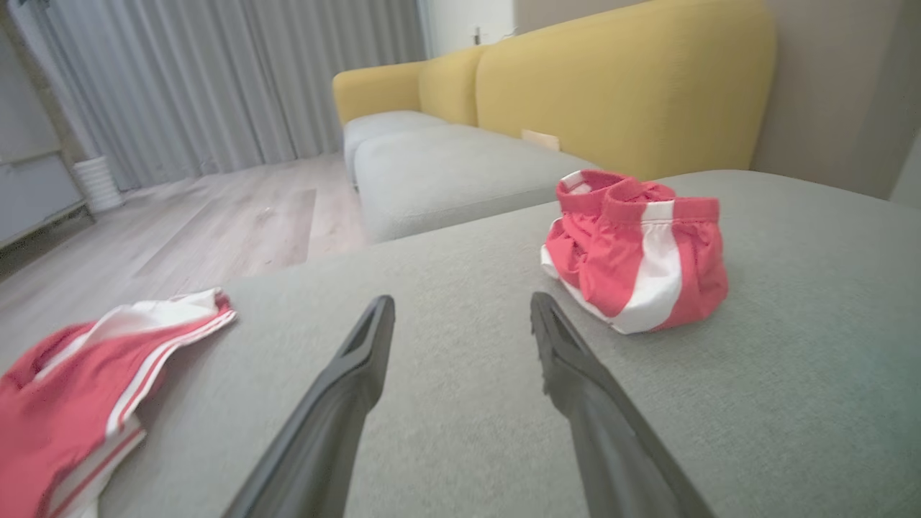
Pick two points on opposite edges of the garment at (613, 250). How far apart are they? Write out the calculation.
Actual size ≈ 15.9 cm
Opposite edges: (548, 234), (727, 280)
Size in pixels = √((727 − 548)² + (280 − 234)²) = 185 px
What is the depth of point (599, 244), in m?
0.282
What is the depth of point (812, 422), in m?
0.209
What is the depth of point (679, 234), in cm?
25.3
